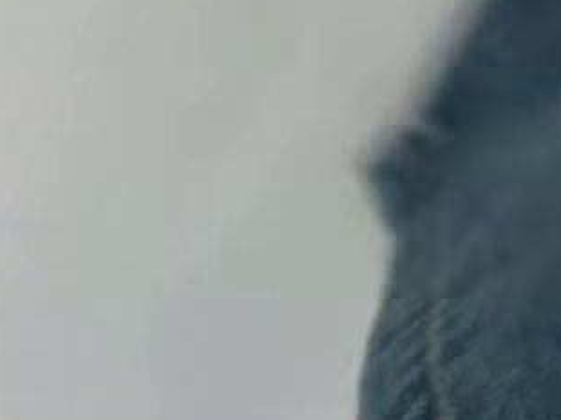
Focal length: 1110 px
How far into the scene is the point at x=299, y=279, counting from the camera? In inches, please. 9.4in.
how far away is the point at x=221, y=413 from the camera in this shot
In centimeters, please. 24.8cm.
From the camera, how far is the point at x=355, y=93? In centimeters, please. 23.2cm.
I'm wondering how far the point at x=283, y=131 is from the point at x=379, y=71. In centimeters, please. 2.4cm.
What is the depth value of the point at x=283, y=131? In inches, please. 9.4in.
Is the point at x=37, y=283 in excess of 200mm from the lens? Yes.
